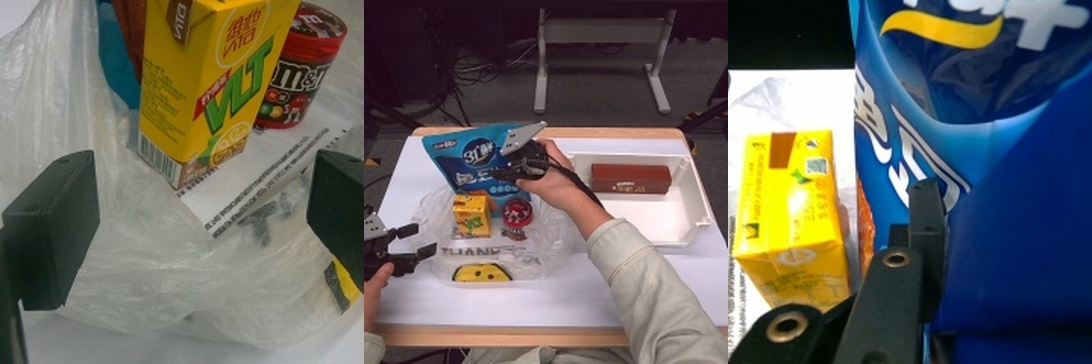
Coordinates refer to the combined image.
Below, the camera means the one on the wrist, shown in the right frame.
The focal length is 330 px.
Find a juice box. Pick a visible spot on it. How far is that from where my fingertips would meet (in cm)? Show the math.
Where the fingertips would meet: pixel (946, 207), depth ≈ 11.2 cm
Juice box: pixel (792, 220), depth ≈ 13.1 cm
Forward = object depth - fingertip depth = 13.1 - 11.2 = 1.9 cm
Right of the fingertips ≈ -6.0 cm
Down from the fingertips ≈ 0.7 cm
Total distance = √(forward² + right² + down²) = √(1.9² + (-6.0)² + 0.7²) = 6.3 cm
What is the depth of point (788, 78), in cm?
34.3
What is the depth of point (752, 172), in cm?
14.3
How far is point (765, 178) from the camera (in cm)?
14.1
